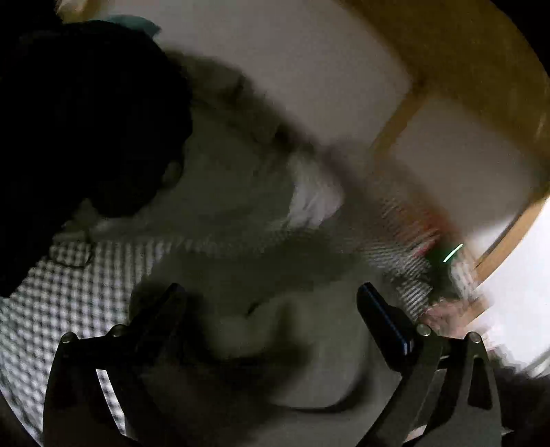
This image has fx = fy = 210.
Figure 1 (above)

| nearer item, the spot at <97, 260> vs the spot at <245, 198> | spot at <97, 260> |
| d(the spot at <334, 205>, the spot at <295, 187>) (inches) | 6 |
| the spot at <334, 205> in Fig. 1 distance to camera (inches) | 20 |
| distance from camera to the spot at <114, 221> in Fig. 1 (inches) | 8 |
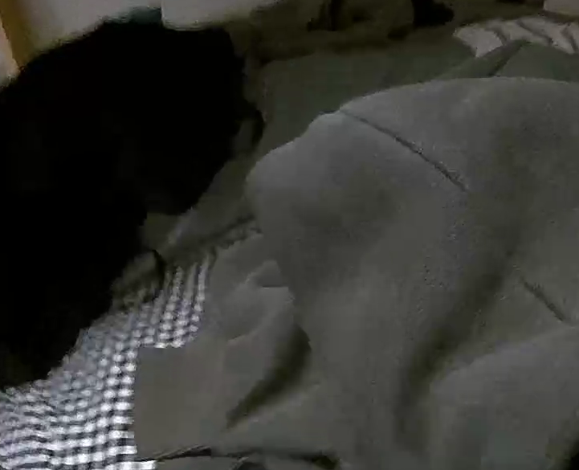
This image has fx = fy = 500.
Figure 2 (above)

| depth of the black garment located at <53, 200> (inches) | 16 |
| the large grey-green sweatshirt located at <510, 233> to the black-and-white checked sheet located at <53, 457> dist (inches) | 13 |
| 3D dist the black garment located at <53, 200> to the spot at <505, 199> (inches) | 15 |
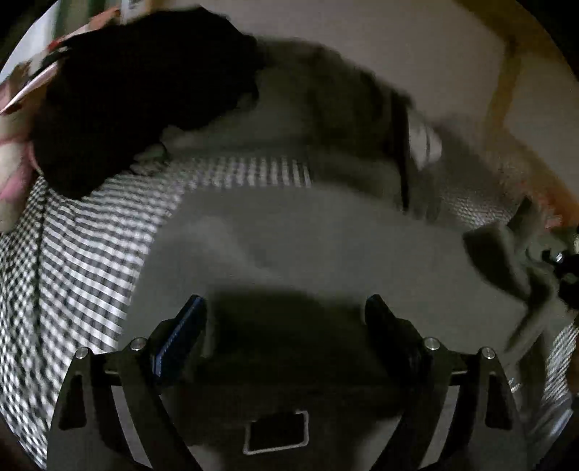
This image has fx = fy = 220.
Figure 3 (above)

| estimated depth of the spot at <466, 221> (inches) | 12 |
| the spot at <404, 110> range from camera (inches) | 13 |
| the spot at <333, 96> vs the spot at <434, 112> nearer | spot at <333, 96> |
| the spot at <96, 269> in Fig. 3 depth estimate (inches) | 6 |
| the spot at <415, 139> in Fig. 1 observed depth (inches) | 43 |
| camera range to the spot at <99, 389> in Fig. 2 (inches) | 14 |
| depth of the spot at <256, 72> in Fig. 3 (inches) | 11 |
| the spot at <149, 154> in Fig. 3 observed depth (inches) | 11 |
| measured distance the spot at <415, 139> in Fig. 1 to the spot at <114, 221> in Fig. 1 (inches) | 62 |
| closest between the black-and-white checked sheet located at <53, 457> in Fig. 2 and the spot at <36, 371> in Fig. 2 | black-and-white checked sheet located at <53, 457> in Fig. 2 |
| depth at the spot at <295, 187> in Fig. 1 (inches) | 16 |
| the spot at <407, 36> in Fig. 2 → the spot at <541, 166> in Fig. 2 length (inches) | 20 |
